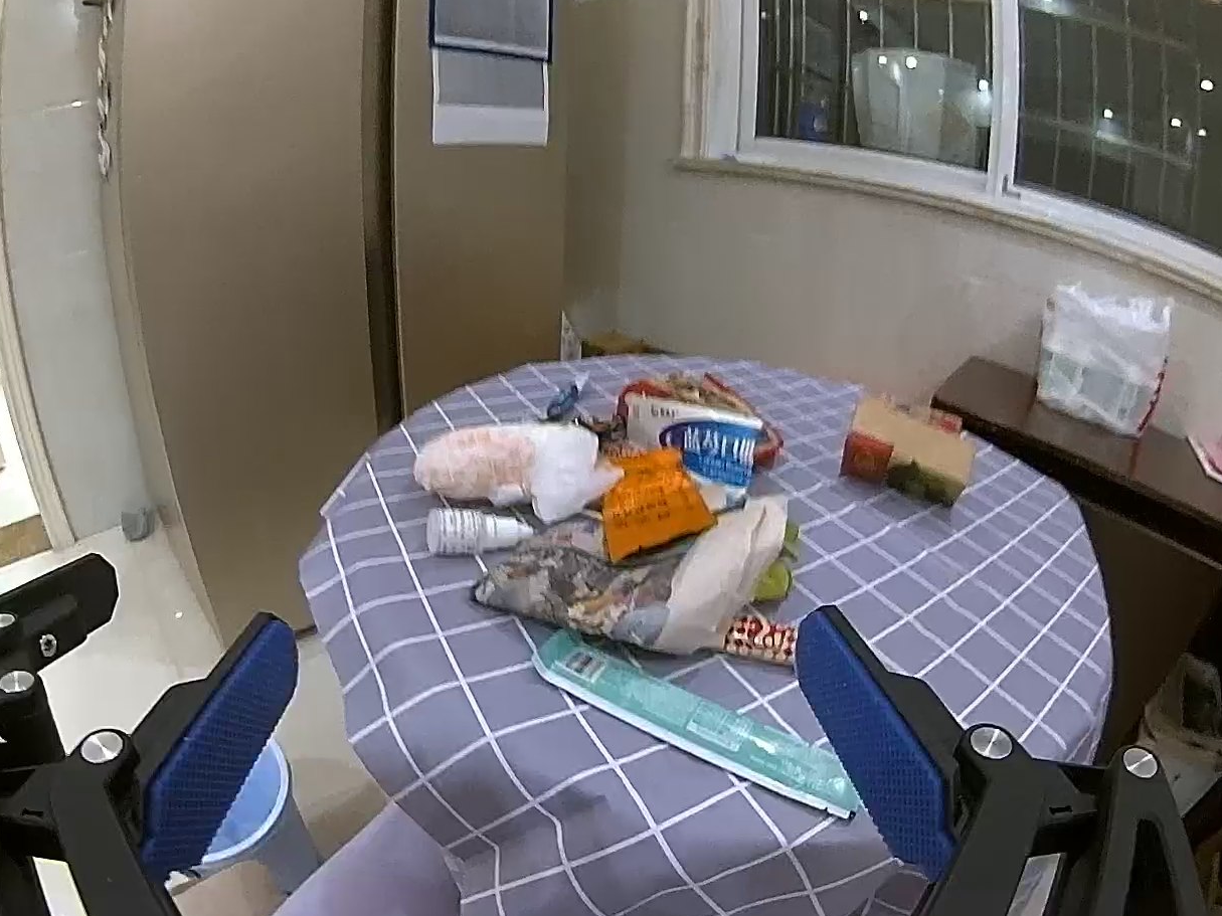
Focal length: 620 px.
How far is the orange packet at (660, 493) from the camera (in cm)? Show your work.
True size ≈ 5.7 cm
Edges: (602, 516), (694, 481)
Size in the image = √((694 - 602)² + (516 - 481)²) = 98 px
Distance from the camera = focal length × true size / size in the image = 620 × 5.7 / 98 = 36.1 cm
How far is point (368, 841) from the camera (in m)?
0.349
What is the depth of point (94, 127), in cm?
107.8
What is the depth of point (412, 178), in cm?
100.8
